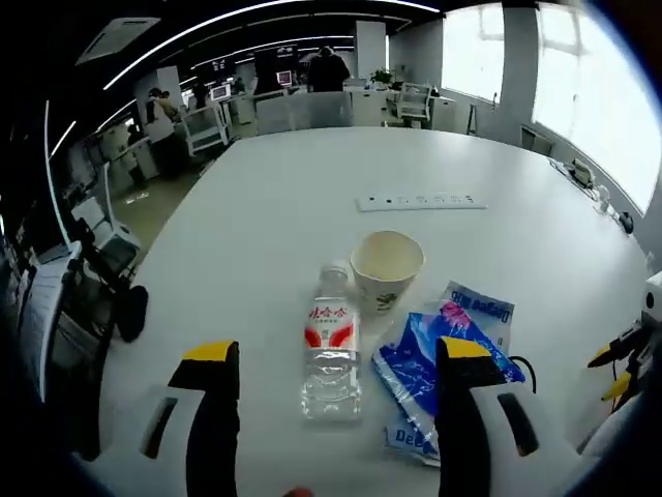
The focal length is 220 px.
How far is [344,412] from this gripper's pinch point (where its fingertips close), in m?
0.103

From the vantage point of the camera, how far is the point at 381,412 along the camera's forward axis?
0.167 metres

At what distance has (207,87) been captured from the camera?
1.948 m

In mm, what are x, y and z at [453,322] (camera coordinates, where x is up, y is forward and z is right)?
(-78, 192, 118)

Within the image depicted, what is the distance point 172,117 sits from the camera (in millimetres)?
1914

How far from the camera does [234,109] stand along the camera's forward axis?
346.5 cm

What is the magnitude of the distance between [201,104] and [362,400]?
316.8 centimetres

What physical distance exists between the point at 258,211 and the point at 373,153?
377mm

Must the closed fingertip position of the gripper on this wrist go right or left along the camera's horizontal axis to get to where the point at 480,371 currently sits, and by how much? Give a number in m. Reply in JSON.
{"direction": "right", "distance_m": 0.058}

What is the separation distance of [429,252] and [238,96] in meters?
3.665

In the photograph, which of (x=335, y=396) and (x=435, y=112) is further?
(x=435, y=112)

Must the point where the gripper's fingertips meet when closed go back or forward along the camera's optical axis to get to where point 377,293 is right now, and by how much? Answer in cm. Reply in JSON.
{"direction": "forward", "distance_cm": 8.1}

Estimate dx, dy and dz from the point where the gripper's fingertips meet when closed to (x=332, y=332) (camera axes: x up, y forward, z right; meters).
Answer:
(-0.023, 0.053, -0.002)

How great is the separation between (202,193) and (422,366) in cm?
59.3

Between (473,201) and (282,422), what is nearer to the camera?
(282,422)

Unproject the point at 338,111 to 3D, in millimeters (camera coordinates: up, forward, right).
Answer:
(615, 862, 3)

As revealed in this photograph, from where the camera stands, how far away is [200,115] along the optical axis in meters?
1.891

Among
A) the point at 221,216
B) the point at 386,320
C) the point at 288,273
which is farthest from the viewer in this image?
the point at 221,216

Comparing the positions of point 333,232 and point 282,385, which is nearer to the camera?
point 282,385

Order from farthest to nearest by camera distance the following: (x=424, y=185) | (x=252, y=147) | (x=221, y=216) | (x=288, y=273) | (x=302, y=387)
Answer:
1. (x=252, y=147)
2. (x=424, y=185)
3. (x=221, y=216)
4. (x=288, y=273)
5. (x=302, y=387)

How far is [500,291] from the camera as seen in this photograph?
0.252 metres

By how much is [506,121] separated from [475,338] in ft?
5.145

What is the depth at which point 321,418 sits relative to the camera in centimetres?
16.5

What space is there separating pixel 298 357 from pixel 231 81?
3.666 meters

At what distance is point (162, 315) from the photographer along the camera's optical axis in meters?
0.240

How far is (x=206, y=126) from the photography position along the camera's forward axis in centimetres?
200.5

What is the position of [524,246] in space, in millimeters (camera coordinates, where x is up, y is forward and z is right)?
(-1, 311, 364)
